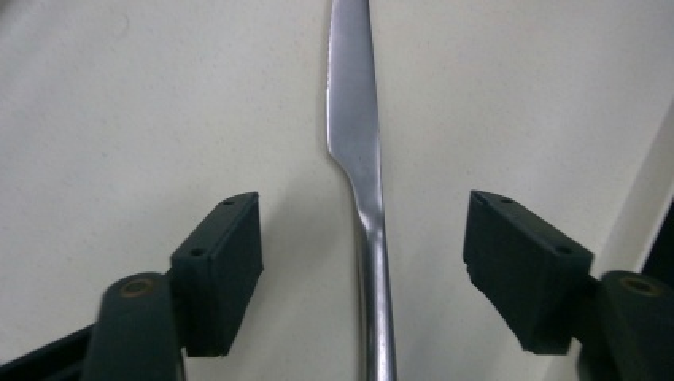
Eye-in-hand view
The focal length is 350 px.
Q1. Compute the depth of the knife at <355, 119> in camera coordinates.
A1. Around 5.6in

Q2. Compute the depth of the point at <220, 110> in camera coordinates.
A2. Around 5.3in

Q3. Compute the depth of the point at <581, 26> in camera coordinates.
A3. Around 6.7in

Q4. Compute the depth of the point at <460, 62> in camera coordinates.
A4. Around 6.2in

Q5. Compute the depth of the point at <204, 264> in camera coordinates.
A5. Around 2.5in

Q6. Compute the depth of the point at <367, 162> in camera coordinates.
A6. Around 5.6in

